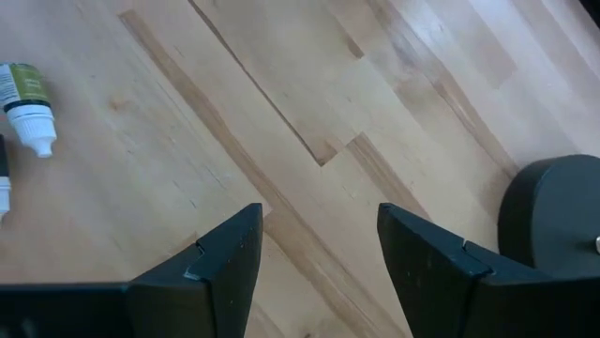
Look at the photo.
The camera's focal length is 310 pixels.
* **alignment offset from the gripper axis to the white cap at (37, 130):** 14 centimeters left, 2 centimeters up.
* **wrist cam up-down from the gripper axis to the lamp at (553, 221):** 6 centimeters down.
* **the lamp at (553, 221) side relative to gripper (left/right):** Right.
